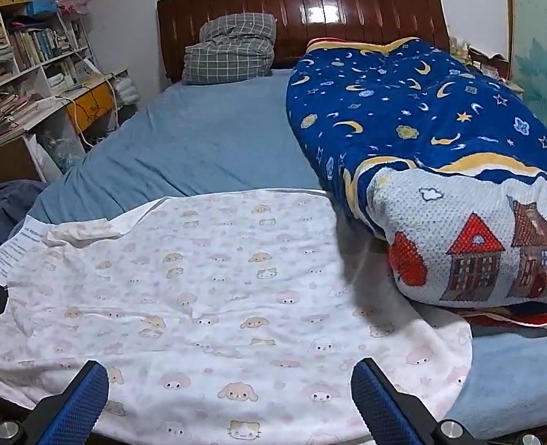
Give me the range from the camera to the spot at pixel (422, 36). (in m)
~1.99 m
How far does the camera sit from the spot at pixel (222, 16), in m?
~1.97 m
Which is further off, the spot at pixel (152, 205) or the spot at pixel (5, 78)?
the spot at pixel (5, 78)
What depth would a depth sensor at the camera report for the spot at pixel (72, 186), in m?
~0.95 m
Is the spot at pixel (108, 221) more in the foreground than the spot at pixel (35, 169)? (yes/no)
yes
